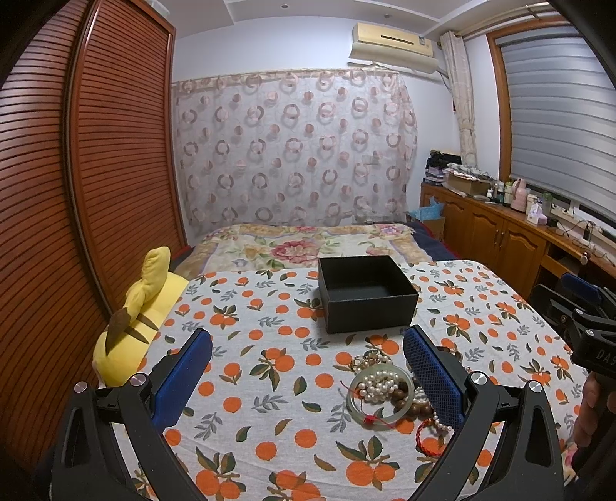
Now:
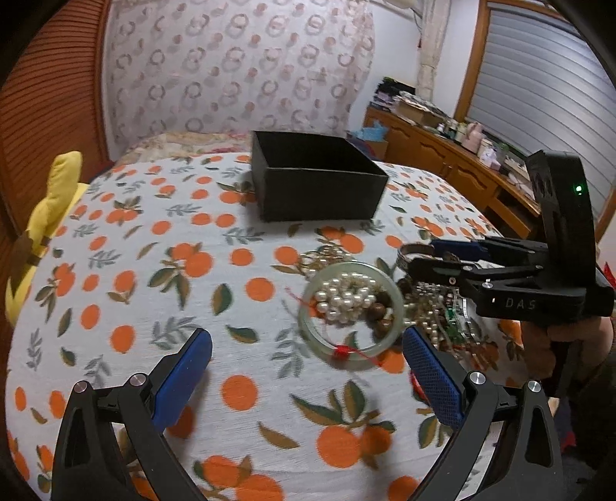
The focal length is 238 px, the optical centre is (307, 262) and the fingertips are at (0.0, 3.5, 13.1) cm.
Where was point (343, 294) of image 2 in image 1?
[377, 384]
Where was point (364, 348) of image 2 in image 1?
[385, 417]
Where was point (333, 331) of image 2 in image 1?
[368, 407]
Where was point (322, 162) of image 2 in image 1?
[374, 278]
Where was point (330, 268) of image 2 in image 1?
[370, 368]
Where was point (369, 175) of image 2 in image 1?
[403, 296]
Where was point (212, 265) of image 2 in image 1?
[294, 364]
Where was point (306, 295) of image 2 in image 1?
[352, 385]
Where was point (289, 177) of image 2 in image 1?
[344, 306]
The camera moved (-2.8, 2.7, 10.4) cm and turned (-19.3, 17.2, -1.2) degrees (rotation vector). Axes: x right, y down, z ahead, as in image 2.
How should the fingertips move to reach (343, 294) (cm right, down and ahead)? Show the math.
Match in image 1: (377, 384)
Lens distortion: too large to triangulate
Depth: about 16.2 cm
Right of the camera = (x - centre x) * depth / focal length = (343 - 307) * 16.2 / 238 = 2.5 cm
Down from the camera = (y - centre y) * depth / focal length = (294 - 262) * 16.2 / 238 = 2.2 cm
Offset = (right, down, depth) - fingertips = (2.5, 2.2, 16.2) - (0.0, 3.5, 13.1) = (2.5, -1.3, 3.1) cm
Would closing now pinch that exact spot? no
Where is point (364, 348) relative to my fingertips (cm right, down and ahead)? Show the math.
Match in image 1: (385, 417)
Lens distortion: too large to triangulate
Depth: about 13.6 cm
Right of the camera: about 3.5 cm
Down from the camera: about 5.3 cm
Offset = (right, down, depth) - fingertips = (3.5, 5.3, 13.6) - (0.0, 3.5, 13.1) = (3.5, 1.8, 0.5) cm
Would closing now pinch that exact spot? no
